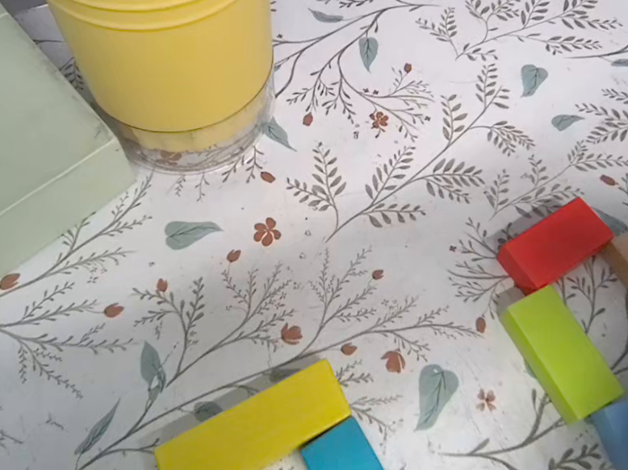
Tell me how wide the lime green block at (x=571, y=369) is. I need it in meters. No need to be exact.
Just about 0.03m.

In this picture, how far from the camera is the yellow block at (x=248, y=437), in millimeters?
Looks like 252mm.

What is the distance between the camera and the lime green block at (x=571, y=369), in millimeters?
Estimated at 273mm.

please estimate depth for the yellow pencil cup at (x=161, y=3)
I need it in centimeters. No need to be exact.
Looks like 23cm.

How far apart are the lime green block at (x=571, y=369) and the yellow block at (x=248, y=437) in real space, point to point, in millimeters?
Close to 162mm.

